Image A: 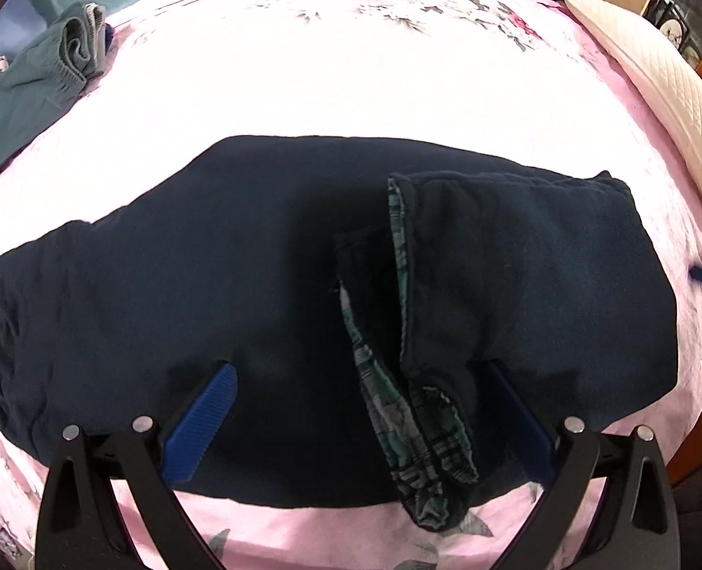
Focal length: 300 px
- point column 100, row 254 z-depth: 11.7 centimeters.
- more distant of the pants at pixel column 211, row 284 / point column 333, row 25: Point column 333, row 25.
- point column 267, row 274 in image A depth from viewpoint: 12.1 centimeters.
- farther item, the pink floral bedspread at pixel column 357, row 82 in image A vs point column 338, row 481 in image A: The pink floral bedspread at pixel column 357, row 82 in image A.
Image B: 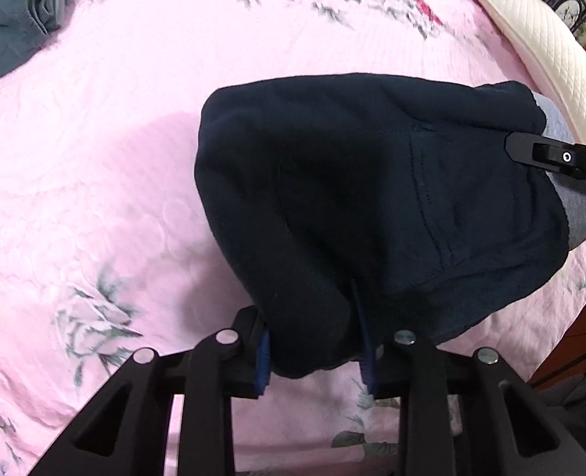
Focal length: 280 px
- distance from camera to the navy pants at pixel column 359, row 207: 12.7 centimeters.
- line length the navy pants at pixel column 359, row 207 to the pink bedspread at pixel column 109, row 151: 19.7 centimeters.
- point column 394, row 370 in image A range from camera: 9.9 centimeters.
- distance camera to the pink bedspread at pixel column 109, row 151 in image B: 18.5 centimeters.
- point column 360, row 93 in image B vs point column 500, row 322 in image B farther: Point column 500, row 322 in image B.
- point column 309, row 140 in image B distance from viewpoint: 12.4 centimeters.
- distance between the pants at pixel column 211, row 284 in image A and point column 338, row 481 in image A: 9.9 centimeters.
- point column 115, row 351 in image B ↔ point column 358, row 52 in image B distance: 36.2 centimeters.
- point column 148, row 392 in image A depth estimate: 10.8 centimeters.
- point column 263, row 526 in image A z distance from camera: 10.1 centimeters.
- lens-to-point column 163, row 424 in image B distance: 5.9 centimeters.
